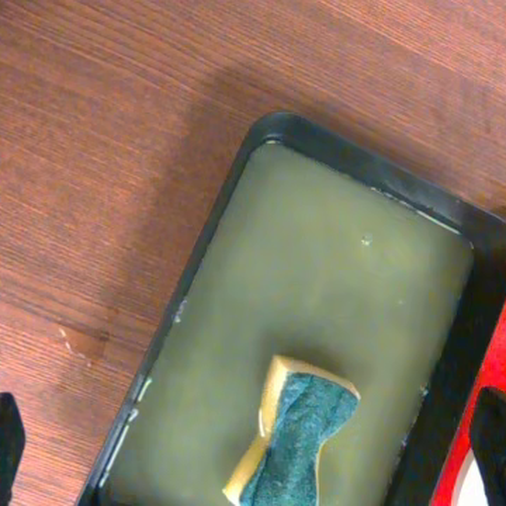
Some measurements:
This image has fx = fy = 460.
How close are the fingertips to the shallow pale liquid at (x=328, y=286), distance-wise? [cm]
Answer:
21.8
How long is a straight line from the fingertips to the sponge at (x=309, y=399)? [cm]
Answer:
18.6
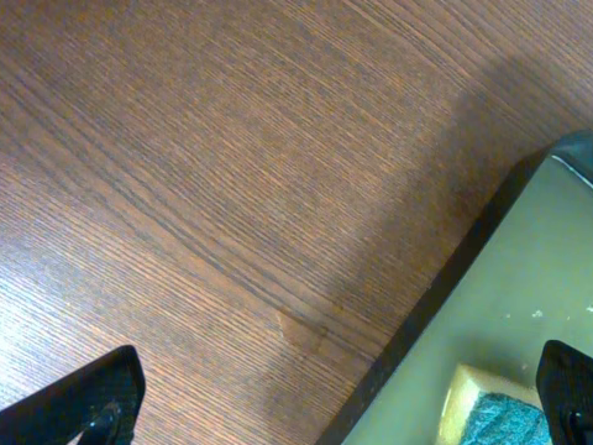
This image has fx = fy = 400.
How close are the fingertips to the shallow pale liquid at (x=571, y=279), distance-wise? [cm]
Answer:
20.2
